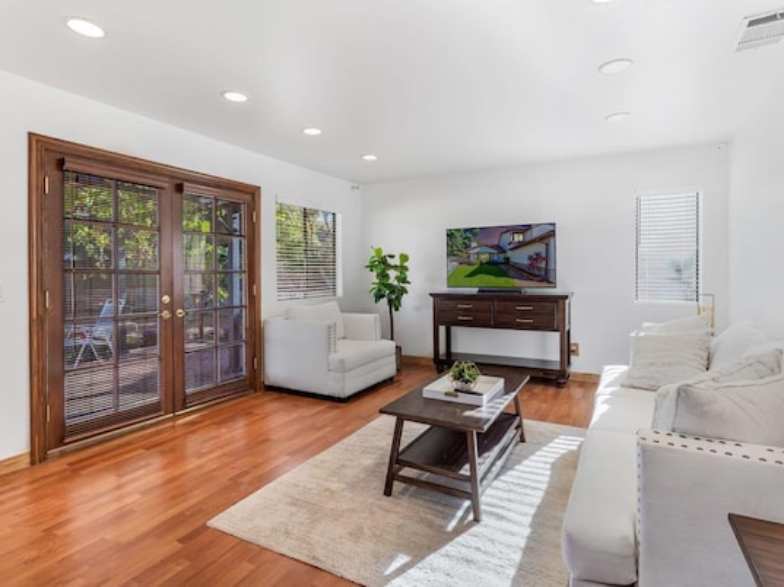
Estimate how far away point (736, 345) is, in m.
2.556
